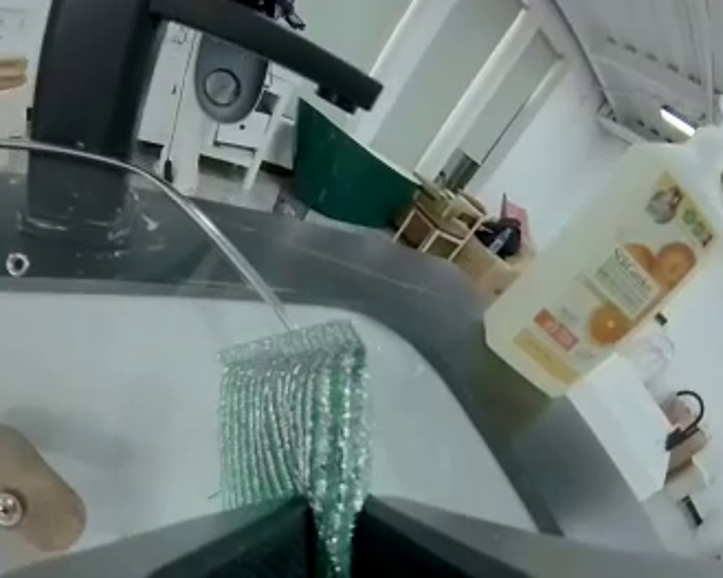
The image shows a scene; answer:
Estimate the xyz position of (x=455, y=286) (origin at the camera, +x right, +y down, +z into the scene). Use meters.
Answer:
(0.105, -0.004, 0.367)

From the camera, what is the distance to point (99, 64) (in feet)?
0.322

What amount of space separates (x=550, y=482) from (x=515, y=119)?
4.259 m

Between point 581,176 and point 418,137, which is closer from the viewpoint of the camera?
point 418,137

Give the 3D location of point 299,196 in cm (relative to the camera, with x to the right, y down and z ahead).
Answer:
(-45.4, -70.5, 246.1)

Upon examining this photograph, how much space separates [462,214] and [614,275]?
265.7 centimetres

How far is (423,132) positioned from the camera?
323.3cm

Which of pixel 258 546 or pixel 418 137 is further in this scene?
pixel 418 137

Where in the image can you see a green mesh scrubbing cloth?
(297, 416)

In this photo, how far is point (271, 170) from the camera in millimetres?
2650

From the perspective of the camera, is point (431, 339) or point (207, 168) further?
point (207, 168)

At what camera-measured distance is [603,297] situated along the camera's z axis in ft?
0.773

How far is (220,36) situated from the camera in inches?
4.50

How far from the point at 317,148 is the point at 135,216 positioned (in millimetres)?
2317

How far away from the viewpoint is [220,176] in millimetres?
2138

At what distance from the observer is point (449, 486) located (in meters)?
0.173

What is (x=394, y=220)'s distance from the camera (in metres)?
2.821

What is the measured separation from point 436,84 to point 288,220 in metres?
3.336
